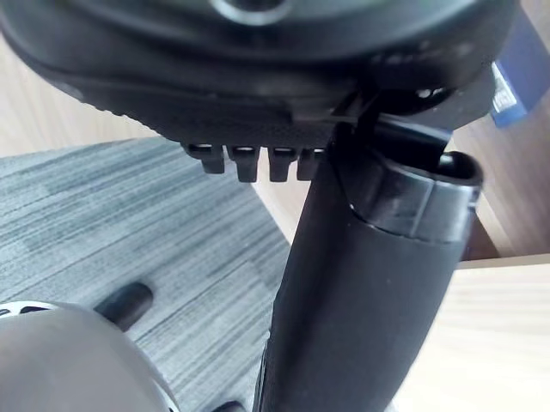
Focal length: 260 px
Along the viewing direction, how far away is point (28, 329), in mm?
~148 millimetres.

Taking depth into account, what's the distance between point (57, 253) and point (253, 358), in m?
~0.449 metres.

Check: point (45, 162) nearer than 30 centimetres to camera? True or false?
False.

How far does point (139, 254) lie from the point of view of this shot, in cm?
~53.6 centimetres.

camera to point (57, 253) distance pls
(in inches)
~18.8 inches.

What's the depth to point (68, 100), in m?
~0.375 metres.

